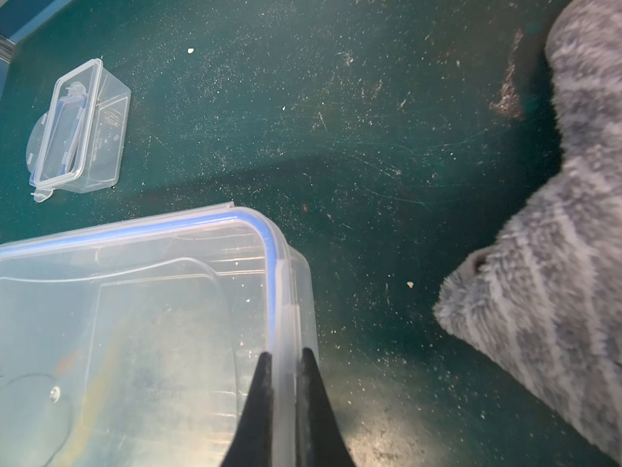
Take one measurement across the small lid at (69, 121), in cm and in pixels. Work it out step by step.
Actual size ≈ 14.1 cm
Endpoints: (53, 187), (84, 63)
Size in pixels = √((84 − 53)² + (187 − 63)²) = 128 px
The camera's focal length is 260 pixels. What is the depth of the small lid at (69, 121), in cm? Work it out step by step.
Distance = focal length × actual size / size in pixels = 260 × 14.1 / 128 = 28.6 cm
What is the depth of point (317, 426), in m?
0.063
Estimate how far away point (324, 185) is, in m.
0.193
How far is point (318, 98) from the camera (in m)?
0.211
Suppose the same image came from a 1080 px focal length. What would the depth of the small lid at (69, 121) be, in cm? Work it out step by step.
Distance = focal length × actual size / size in pixels = 1080 × 14.1 / 128 = 119.0 cm
